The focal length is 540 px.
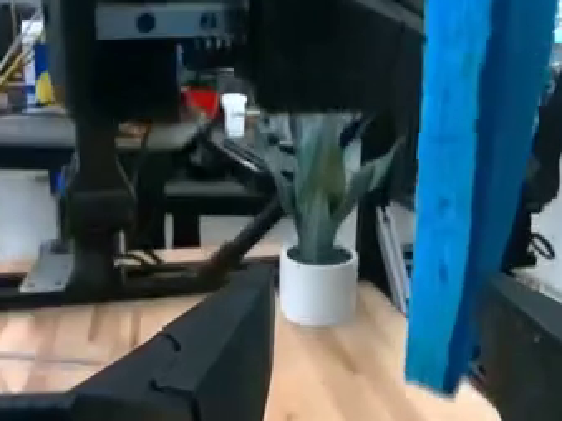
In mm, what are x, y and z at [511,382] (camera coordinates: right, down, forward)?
(38, 28, 85)

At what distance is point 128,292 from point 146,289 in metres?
0.02

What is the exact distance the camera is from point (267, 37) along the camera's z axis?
0.553 ft

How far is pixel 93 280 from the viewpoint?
2.080ft

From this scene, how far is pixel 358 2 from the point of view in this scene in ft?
0.53

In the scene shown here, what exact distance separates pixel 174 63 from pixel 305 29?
42mm

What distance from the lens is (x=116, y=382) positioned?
0.06 metres

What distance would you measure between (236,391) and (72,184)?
0.57 meters

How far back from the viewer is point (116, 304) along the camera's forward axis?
649mm

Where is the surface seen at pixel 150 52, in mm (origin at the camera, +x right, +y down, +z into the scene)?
(-39, -47, 164)

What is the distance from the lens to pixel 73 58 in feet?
0.50

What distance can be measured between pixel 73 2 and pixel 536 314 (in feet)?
0.45

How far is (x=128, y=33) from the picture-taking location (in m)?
0.16

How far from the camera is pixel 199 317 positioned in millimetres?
82

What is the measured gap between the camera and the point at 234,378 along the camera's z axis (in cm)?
7.6

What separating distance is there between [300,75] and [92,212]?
0.48 metres

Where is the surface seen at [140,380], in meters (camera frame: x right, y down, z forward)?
(-0.016, 0.020, 0.064)

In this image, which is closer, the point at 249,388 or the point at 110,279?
the point at 249,388

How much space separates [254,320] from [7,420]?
0.166 ft
